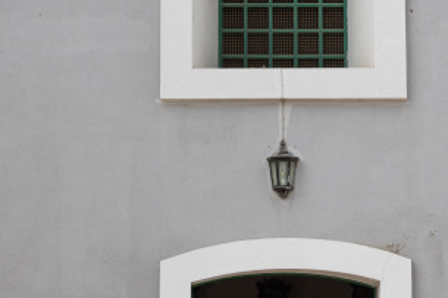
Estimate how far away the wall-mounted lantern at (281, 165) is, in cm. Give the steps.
Endpoints: (285, 140), (275, 192)
Actual span ≈ 35.1 cm
Span in the image = √((285 - 275)² + (192 - 140)²) = 53 px
Focal length ≈ 1210 px
Distance = focal length · actual span / span in the image = 1210 · 35.1 / 53 = 801.3 cm
